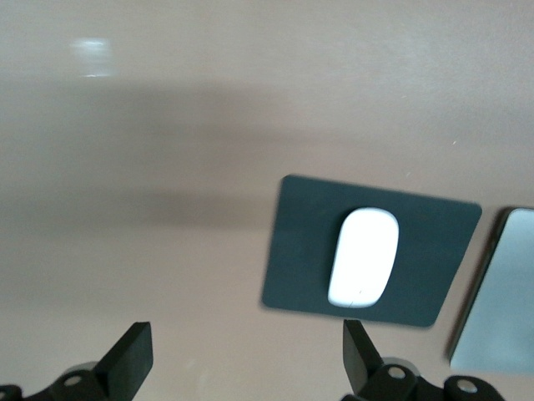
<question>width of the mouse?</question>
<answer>2 inches wide.</answer>
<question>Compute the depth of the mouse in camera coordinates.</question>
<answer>Approximately 13 inches.</answer>
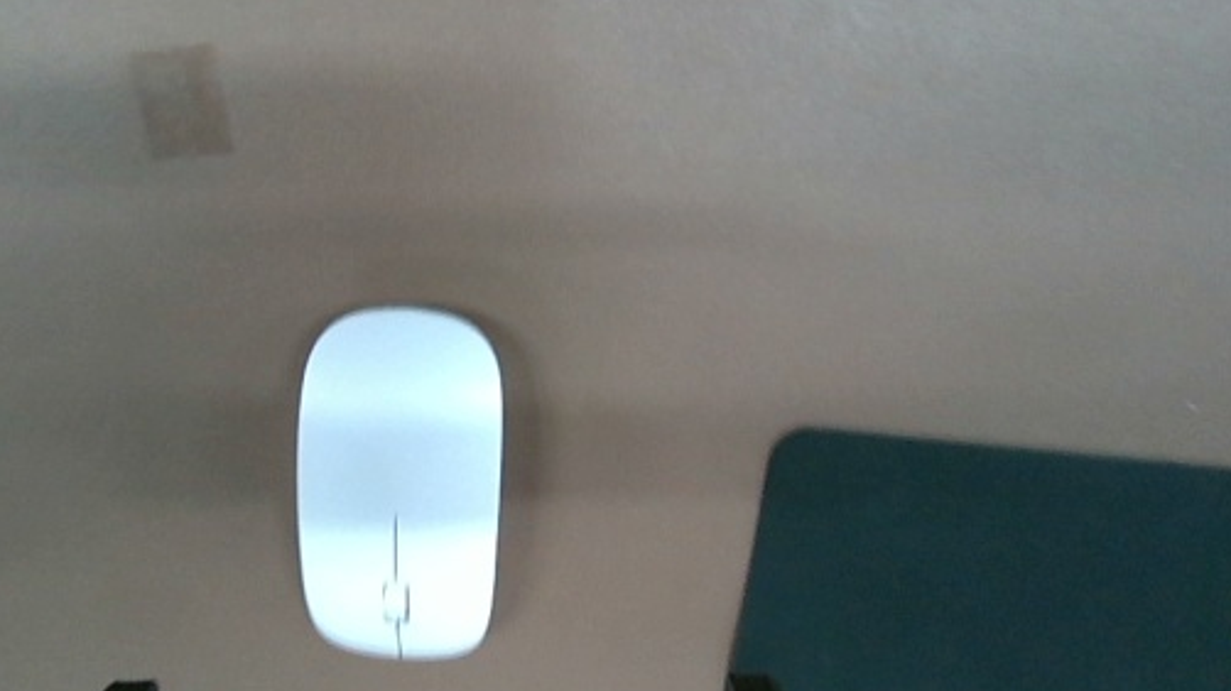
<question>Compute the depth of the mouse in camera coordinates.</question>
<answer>Approximately 11 inches.</answer>
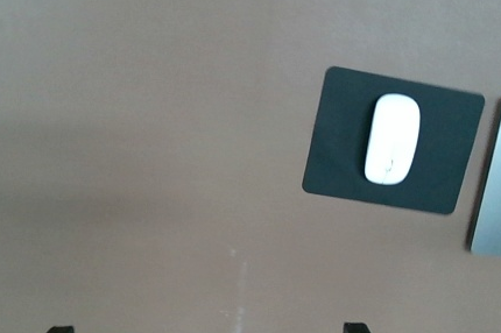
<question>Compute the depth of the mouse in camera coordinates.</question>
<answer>Approximately 22 inches.</answer>
